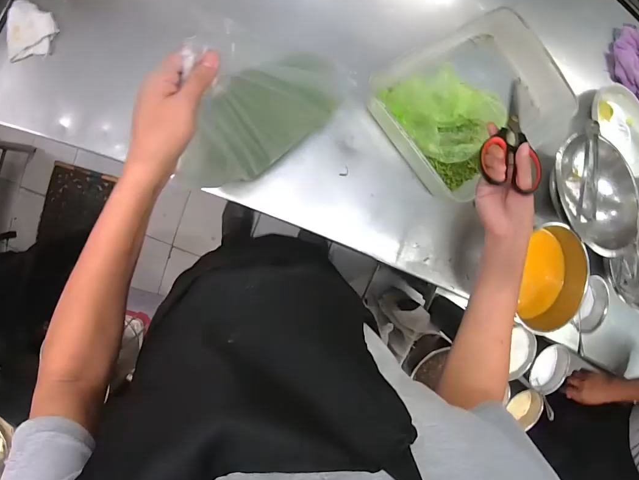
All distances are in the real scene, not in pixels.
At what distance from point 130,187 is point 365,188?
0.443m

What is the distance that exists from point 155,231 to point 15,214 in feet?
2.835

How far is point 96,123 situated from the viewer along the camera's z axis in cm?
60.4

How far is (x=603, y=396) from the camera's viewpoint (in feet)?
2.268

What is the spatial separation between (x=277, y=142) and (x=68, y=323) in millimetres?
370

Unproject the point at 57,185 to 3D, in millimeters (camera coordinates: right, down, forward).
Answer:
(-1194, -291, 1410)

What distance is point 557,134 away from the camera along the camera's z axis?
660mm

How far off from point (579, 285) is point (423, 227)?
0.344 metres

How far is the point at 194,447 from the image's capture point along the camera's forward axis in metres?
0.171

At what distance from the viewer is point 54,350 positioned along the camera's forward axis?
29.0cm

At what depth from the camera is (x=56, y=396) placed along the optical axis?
0.286m

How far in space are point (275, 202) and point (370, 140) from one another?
7.98 inches

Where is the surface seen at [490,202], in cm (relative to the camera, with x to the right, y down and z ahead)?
(22.3, -5.3, 45.6)

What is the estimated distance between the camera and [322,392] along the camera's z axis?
9.26 inches

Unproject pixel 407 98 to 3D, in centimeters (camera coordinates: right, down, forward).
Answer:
(14.4, -23.5, 57.5)

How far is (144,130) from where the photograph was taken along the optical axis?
0.967 feet

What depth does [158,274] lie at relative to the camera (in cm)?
149.3

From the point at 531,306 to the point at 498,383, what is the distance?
340mm
